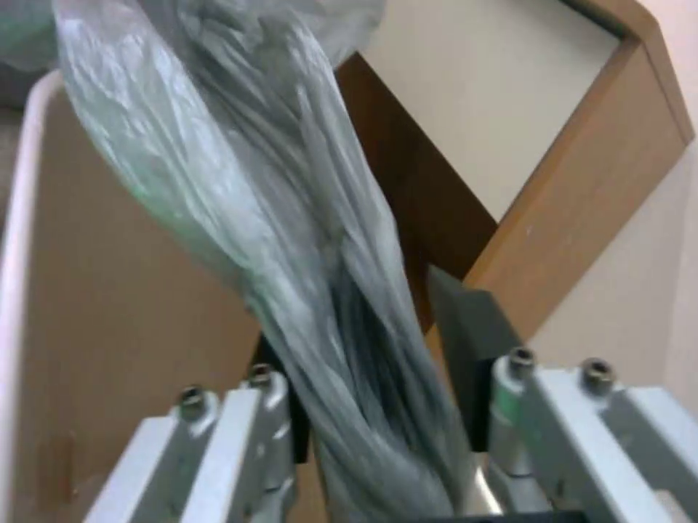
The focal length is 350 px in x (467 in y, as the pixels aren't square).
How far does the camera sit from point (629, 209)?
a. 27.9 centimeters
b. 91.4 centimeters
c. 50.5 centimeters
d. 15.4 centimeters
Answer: c
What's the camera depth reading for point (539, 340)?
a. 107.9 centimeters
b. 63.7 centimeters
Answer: b
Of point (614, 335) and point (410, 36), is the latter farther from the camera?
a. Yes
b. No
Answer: b
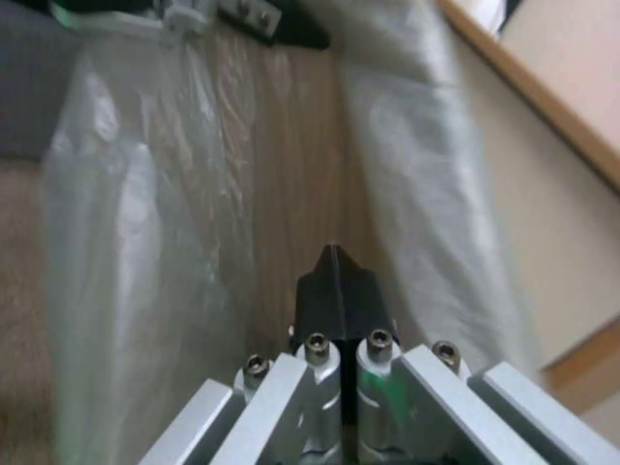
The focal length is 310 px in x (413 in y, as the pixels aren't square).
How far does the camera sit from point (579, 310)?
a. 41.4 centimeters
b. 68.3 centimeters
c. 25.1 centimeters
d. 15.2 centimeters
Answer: c
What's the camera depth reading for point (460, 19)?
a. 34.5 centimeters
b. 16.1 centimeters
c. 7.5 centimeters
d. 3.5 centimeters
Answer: a
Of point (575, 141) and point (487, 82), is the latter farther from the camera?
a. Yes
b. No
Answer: a
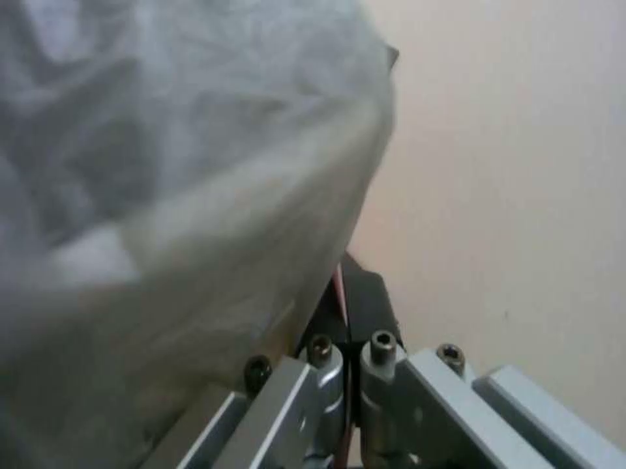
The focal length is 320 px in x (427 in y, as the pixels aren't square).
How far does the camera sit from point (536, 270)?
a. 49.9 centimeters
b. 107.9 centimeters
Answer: a
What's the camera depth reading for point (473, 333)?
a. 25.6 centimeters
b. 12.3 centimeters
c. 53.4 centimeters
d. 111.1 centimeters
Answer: c
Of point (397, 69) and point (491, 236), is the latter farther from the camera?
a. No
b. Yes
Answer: a
